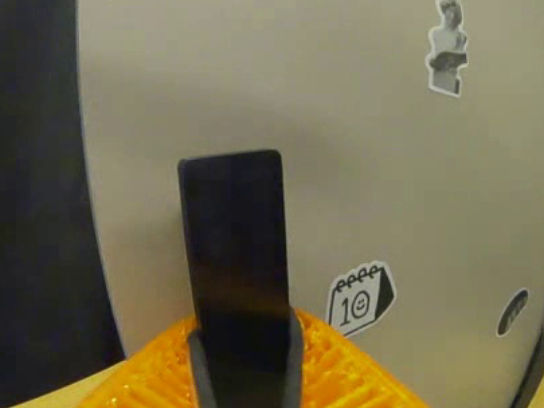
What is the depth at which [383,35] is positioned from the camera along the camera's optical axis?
0.176 m

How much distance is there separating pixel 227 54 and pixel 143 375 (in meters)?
0.118

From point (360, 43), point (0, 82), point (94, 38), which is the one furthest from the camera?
point (0, 82)

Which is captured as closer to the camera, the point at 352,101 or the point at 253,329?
the point at 253,329

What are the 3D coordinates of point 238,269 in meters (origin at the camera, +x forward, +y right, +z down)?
(0.123, -0.009, 0.021)

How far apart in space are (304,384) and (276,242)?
4.8 cm

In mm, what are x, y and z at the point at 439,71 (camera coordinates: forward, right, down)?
(201, 88, -74)

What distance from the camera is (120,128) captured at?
123 millimetres

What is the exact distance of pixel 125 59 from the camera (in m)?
0.120

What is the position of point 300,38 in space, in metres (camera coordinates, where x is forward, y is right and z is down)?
(0.152, 0.011, -0.071)

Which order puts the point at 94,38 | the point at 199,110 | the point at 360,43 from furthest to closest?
1. the point at 360,43
2. the point at 199,110
3. the point at 94,38

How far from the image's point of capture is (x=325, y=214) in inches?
6.82

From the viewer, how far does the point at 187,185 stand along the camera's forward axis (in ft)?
0.369

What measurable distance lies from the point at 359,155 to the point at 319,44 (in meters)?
0.055

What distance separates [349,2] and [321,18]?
2.0 cm

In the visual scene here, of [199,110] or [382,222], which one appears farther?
[382,222]

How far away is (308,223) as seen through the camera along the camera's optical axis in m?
0.169

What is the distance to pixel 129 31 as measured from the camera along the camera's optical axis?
0.390 ft

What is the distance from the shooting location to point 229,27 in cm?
13.7

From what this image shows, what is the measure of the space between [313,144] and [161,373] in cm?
10.7

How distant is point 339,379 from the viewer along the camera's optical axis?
11.2 cm

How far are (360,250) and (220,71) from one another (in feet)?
0.347
